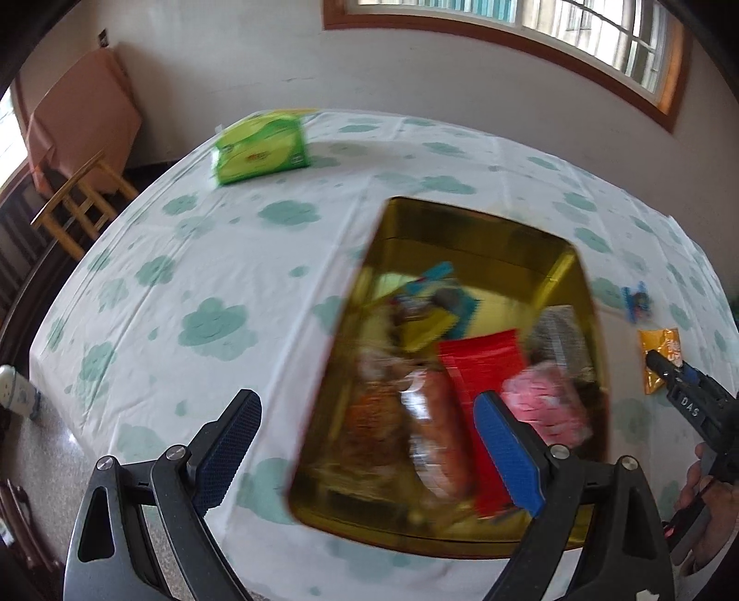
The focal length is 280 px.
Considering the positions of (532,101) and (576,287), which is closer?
(576,287)

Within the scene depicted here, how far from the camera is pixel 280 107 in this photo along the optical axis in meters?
1.069

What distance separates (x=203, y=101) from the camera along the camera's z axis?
107.0cm

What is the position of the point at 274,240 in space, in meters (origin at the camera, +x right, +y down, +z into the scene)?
(-0.092, -0.073, 0.263)

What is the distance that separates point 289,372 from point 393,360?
0.073 meters

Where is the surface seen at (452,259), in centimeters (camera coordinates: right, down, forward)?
(7.8, -5.0, 24.7)

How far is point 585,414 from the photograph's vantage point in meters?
0.112

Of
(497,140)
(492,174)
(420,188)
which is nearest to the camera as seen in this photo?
(420,188)

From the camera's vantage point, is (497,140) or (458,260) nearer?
(458,260)

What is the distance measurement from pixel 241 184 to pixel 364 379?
1.036 feet

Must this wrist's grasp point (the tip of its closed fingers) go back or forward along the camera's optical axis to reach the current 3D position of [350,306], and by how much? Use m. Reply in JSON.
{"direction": "forward", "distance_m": 0.043}

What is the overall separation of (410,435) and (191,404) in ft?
0.516

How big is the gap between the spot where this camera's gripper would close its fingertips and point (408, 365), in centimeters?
4.1

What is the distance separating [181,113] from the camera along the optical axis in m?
1.139

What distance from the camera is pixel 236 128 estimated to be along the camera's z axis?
304 mm

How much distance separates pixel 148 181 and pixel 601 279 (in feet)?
8.549

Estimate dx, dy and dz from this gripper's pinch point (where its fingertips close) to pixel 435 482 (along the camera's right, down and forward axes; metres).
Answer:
(0.034, 0.048, -0.011)

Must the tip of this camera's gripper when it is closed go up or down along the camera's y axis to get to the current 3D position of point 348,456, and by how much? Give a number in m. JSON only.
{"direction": "down", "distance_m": 0.045}

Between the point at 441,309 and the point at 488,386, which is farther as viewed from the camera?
the point at 441,309

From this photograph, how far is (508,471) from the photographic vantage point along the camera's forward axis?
0.243 feet

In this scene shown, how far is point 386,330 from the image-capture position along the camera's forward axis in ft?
0.679

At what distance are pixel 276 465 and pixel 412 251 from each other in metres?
0.206

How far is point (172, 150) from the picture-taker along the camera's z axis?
1.389 meters

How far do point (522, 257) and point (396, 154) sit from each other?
9.66 inches

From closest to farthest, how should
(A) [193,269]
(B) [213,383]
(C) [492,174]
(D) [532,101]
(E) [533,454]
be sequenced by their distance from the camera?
(E) [533,454], (B) [213,383], (A) [193,269], (C) [492,174], (D) [532,101]

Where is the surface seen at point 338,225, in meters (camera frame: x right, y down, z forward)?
(-0.028, -0.088, 0.273)

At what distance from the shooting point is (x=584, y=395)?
0.492 ft
